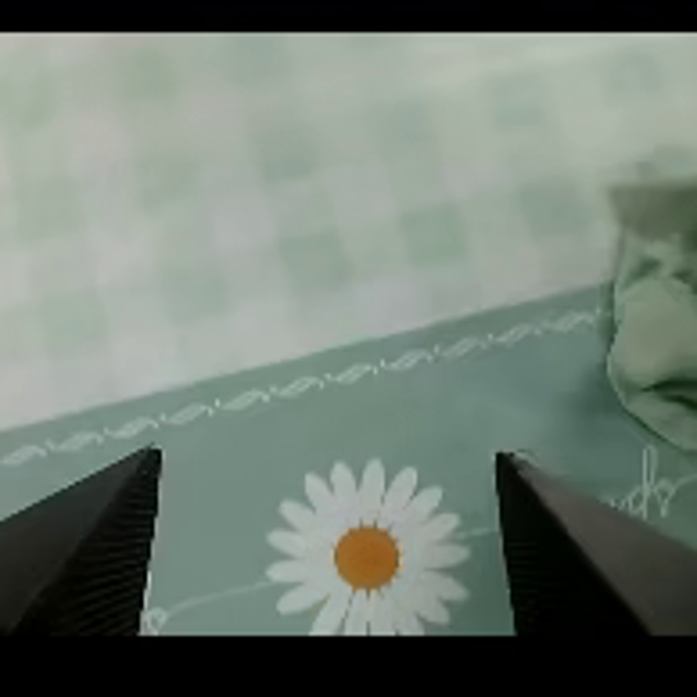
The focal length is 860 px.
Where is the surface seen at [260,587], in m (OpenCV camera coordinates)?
(-0.051, 0.139, 0.500)

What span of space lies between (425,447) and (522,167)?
0.617 feet

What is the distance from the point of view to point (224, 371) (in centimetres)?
52.0

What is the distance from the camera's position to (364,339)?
0.525 metres

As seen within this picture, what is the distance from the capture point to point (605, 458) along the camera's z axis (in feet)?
1.692

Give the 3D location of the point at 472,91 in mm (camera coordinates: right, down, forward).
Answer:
(80, -165, 556)

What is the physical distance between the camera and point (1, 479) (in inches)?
20.14

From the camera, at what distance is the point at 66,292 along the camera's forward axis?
1.728 ft

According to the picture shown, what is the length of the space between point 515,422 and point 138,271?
0.811 ft

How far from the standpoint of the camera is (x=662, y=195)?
0.544m

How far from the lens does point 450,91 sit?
0.555 meters

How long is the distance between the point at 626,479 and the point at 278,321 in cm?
22.9

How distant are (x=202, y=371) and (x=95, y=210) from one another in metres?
0.124

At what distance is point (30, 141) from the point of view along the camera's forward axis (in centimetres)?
54.4

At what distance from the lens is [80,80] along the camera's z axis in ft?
1.810

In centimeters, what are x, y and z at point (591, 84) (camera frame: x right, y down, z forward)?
(15.6, -17.0, 55.7)

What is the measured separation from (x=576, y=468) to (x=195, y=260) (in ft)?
0.861

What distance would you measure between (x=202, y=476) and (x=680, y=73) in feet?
1.300
